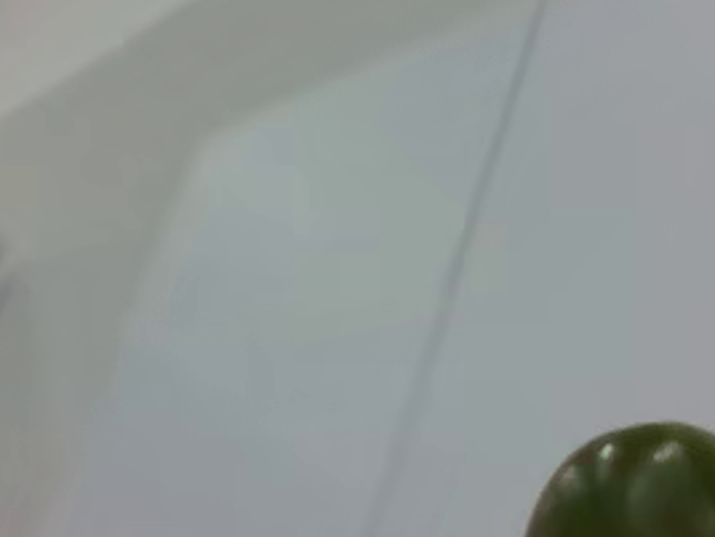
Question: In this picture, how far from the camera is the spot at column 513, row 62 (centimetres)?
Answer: about 79 cm

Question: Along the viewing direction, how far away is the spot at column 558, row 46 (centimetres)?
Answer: about 76 cm

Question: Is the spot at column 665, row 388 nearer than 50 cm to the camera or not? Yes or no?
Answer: no

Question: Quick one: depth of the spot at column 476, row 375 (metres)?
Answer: about 0.71 m

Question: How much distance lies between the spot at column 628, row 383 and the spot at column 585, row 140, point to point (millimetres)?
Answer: about 131 mm

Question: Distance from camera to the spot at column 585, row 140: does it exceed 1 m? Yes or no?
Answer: no

